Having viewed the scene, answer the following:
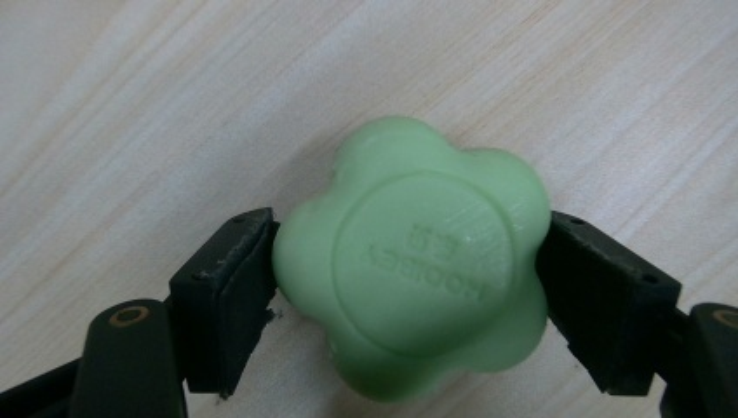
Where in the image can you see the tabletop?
[176, 105]

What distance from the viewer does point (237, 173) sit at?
11.4cm

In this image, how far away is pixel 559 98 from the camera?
0.115 meters

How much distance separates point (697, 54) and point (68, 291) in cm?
20.6

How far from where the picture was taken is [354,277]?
0.237 ft

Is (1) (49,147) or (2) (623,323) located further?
(1) (49,147)

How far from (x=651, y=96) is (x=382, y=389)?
0.118m

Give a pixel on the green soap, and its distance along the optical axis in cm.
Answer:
(413,269), 7.2 cm

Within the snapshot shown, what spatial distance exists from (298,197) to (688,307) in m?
0.125

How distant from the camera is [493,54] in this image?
0.377 ft

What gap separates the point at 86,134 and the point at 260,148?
0.053 metres

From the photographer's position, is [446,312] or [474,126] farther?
[474,126]

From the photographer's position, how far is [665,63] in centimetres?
11.6

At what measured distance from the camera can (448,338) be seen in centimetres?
8.1

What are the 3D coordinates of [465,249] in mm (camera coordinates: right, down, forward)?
(20, 8, 79)

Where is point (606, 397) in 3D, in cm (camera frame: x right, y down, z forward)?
(7.3, 5.8, 11.6)

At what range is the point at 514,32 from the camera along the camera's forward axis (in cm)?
11.5

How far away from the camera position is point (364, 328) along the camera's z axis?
70mm
